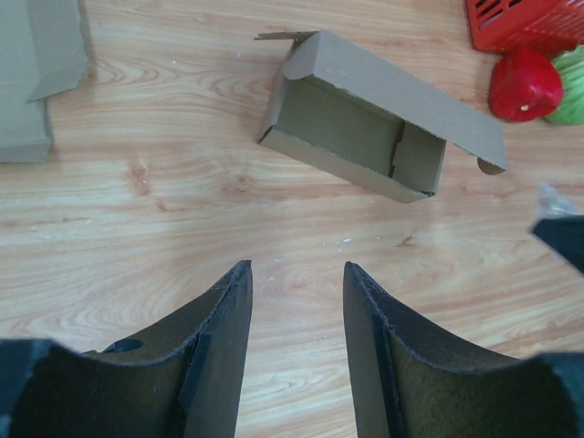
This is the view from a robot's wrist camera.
Prompt: How far into the scene is point [376, 46], counting from the camera?
Response: 461 mm or so.

Prompt: If you measured from the camera, would point [427, 243] or point [74, 109] be closer?
Response: Point [74, 109] is closest.

Prompt: Compute the depth of point [542, 88] in camera coordinates.
Response: Roughly 453 mm from the viewpoint.

Prompt: I want the one farther from the camera, point [395, 213] or point [449, 124].
Response: Point [395, 213].

Prompt: How far back from the lens is point [6, 70]?
Response: It's about 324 mm away.

